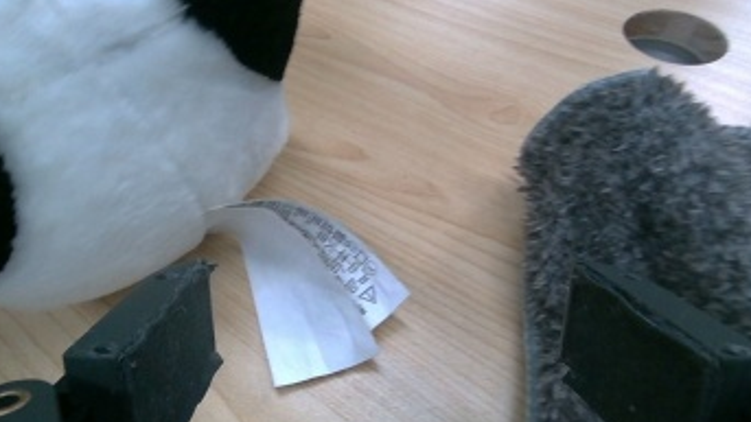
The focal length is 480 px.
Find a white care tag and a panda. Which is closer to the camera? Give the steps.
White care tag: pixel (329, 291), depth ≈ 16.6 cm
Panda: pixel (88, 119), depth ≈ 11.2 cm
Depths: 11.2 < 16.6
Answer: panda
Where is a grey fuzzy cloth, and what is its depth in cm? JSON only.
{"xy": [671, 197], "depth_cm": 12.7}
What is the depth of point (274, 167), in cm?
20.3
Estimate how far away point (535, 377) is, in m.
0.136
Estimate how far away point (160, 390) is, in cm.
7.1
